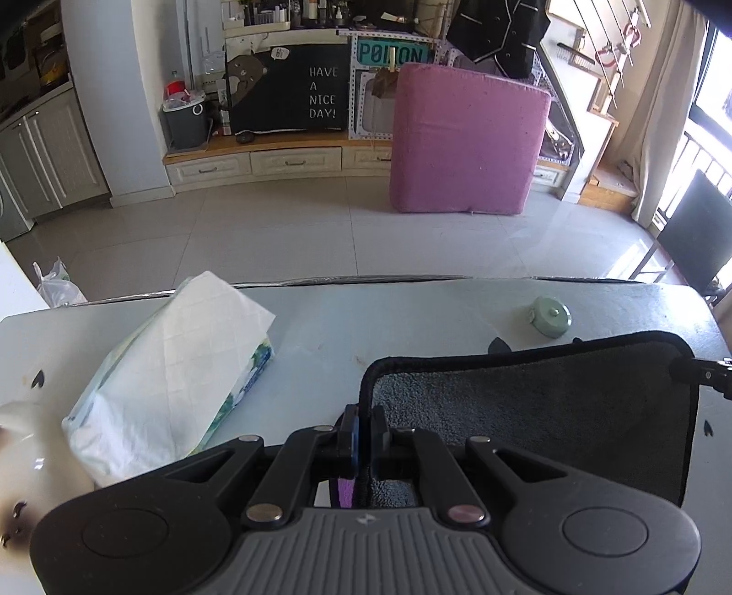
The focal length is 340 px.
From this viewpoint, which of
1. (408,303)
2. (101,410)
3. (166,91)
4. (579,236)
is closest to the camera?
(101,410)

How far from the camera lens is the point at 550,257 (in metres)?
1.55

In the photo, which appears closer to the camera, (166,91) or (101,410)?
(101,410)

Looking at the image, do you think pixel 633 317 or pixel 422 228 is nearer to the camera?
pixel 633 317

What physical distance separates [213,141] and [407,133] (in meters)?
1.06

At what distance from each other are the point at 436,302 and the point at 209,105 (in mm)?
1873

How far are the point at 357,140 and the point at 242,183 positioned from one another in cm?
67.6

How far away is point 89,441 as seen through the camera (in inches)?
6.36

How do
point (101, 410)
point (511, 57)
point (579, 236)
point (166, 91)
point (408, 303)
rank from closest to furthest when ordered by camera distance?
point (101, 410), point (408, 303), point (511, 57), point (166, 91), point (579, 236)

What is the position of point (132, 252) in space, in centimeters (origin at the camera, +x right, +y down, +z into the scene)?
(-115.9, -40.4, 138.3)

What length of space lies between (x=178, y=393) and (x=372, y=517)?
0.645 ft

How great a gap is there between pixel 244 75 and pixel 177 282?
1.06 m

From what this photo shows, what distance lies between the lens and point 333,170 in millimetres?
1686

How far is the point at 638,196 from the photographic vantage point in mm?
1800

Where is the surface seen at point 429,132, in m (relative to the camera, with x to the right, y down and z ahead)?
(0.283, -0.877, 1.285)

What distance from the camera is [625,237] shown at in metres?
1.79

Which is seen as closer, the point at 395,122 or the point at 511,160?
the point at 395,122

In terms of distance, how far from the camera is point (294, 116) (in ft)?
4.78

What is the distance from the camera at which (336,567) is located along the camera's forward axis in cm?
4.7

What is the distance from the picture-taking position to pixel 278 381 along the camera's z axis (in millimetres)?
285

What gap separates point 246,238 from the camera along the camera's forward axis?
1452mm

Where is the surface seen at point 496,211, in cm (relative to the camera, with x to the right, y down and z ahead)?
(71.6, -66.4, 167.7)

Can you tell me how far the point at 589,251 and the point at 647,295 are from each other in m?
1.58
